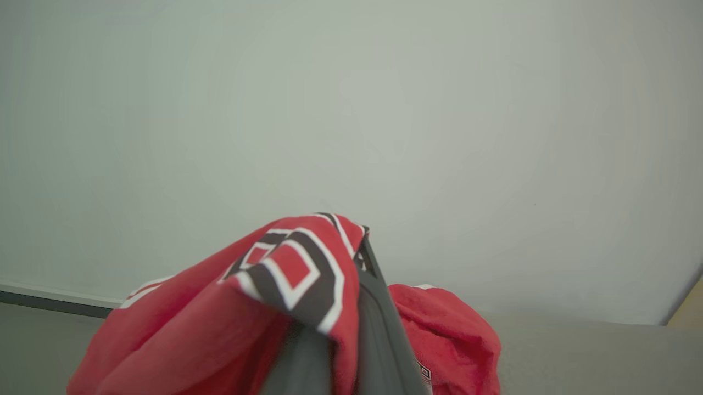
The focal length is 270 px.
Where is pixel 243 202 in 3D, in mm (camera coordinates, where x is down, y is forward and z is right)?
(-39, 626, -250)

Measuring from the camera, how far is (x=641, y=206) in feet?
2.316

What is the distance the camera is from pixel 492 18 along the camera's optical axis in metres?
0.535

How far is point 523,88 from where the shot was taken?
584mm

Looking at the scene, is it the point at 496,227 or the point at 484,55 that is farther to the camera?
the point at 496,227

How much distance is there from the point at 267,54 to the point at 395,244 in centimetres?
51.3

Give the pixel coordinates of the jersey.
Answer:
(285, 291)

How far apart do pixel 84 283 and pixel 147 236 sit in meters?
0.237

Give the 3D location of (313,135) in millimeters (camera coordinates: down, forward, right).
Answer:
(-183, 588, -82)

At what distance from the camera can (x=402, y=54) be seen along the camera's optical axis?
0.548m

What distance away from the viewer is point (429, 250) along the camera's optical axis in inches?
27.91

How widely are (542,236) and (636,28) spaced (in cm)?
51.8

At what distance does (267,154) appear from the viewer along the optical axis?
0.595 meters

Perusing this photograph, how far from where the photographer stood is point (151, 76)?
524mm

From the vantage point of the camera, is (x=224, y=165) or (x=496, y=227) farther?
(x=496, y=227)

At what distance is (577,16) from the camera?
539 mm

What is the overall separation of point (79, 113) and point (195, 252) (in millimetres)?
376

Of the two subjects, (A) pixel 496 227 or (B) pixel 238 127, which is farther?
(A) pixel 496 227
